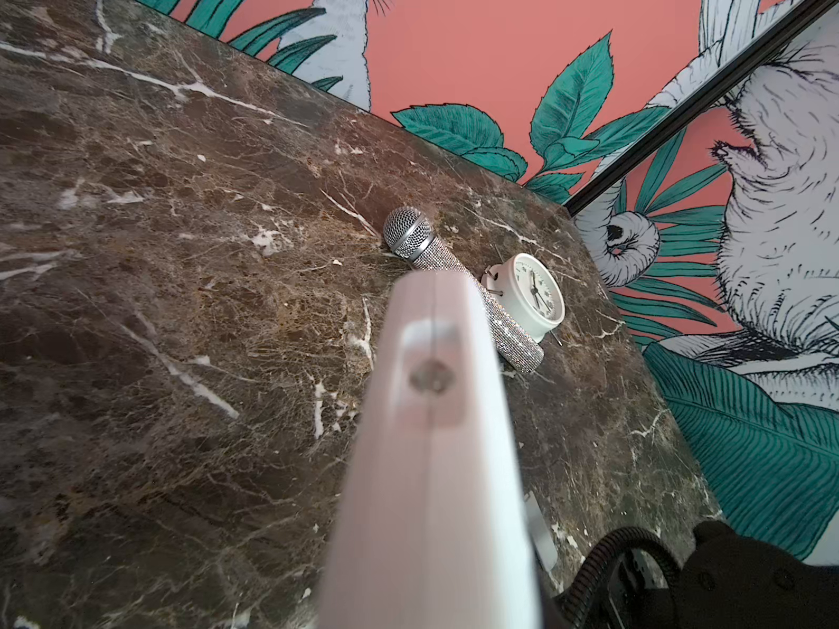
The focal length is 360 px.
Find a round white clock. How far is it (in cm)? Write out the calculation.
Pixel: (520, 280)
Edge pixels: (503, 263), (557, 324)
Span in the image = sqrt((557 - 503)^2 + (324 - 263)^2) = 81 px
Physical span ≈ 10.4 cm
Distance from the camera = focal length * physical span / span in the image = 360 * 10.4 / 81 = 46.2 cm
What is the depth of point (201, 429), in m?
0.217
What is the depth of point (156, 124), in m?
0.293
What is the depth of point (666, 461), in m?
0.576
